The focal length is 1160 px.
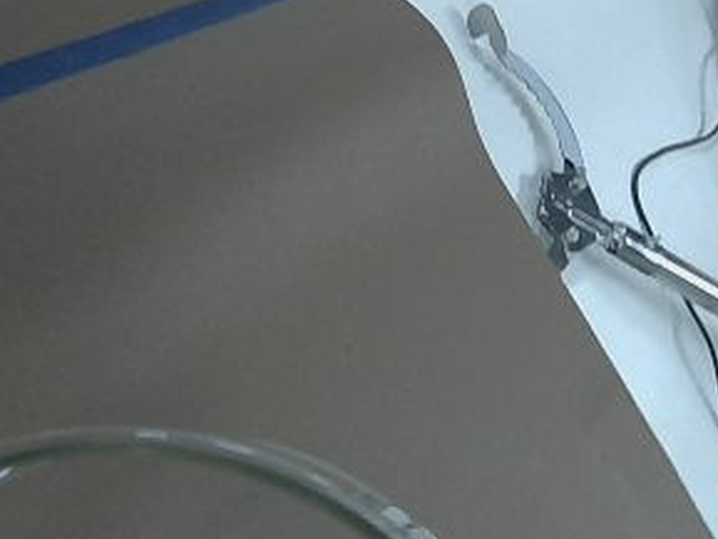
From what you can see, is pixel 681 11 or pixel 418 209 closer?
pixel 418 209

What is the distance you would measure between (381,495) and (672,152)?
1.479ft

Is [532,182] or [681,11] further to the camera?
[681,11]

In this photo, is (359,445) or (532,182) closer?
(359,445)

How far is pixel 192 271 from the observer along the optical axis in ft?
1.169

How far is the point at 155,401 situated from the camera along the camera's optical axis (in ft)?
1.094

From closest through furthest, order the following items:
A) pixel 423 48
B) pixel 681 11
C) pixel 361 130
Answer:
pixel 361 130
pixel 423 48
pixel 681 11

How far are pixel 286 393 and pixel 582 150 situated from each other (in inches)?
14.81

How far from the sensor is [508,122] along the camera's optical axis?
0.647m

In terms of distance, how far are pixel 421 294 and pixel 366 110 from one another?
72 millimetres

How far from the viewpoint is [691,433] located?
65.9 cm

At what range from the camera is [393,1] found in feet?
1.500

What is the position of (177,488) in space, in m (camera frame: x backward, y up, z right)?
(-0.321, -0.059, -0.048)

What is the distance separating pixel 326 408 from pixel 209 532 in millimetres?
62

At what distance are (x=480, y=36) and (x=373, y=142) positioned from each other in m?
0.253

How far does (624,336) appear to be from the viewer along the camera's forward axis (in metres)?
0.651

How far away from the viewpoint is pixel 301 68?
1.358ft

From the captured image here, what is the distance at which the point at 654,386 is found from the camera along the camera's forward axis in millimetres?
653

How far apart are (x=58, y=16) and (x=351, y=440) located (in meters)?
0.159

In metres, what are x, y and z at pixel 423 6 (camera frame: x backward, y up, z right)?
(-0.638, 0.147, 0.036)

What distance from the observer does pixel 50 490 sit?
11.92 inches

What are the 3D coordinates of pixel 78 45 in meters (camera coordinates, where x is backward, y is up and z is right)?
(-0.360, 0.068, -0.085)

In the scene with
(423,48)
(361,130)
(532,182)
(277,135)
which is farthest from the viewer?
(532,182)
